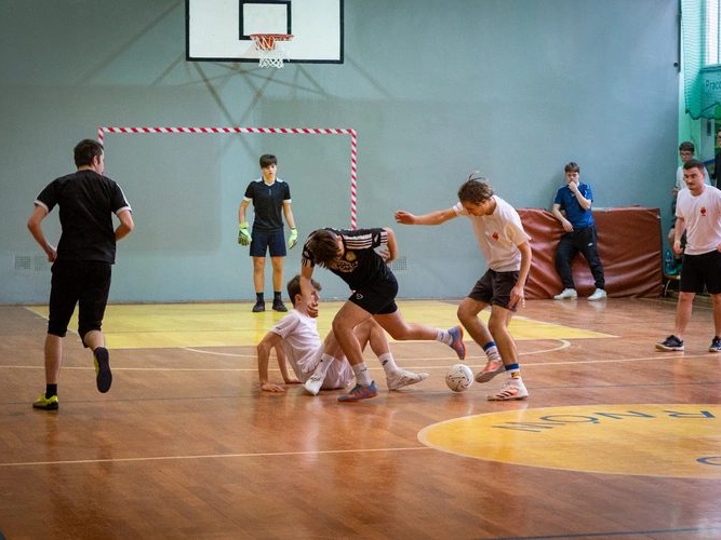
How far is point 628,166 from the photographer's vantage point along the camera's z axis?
737 inches

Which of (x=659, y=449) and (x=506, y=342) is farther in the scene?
(x=506, y=342)

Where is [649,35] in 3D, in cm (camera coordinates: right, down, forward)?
(506, -412, 1875)

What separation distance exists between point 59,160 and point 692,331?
953 cm

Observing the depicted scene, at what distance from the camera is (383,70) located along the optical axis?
57.5 feet

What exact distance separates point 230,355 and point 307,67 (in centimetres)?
792

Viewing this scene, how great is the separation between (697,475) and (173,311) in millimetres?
10604

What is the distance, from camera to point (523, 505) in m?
4.95

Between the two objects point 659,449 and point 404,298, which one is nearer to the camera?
point 659,449

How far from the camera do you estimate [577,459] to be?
5.96m

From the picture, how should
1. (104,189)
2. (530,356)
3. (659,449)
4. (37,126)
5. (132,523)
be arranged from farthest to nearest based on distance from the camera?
(37,126), (530,356), (104,189), (659,449), (132,523)

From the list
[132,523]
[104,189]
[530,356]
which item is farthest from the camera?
[530,356]

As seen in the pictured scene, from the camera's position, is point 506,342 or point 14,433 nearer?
point 14,433

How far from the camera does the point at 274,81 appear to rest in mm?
17027

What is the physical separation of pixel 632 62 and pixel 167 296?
9.02 meters

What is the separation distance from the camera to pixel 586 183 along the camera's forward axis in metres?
18.4

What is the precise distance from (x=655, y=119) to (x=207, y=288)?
27.7ft

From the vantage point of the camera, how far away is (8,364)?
31.7 ft

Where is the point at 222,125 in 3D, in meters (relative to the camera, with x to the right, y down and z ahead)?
(-2.19, -2.29, 16.84)

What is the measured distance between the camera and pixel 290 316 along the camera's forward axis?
8102 millimetres

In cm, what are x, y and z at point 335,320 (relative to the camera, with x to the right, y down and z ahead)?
(-18, 37, 775)

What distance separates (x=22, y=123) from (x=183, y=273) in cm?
334

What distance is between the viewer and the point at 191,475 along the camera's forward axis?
5.56 metres
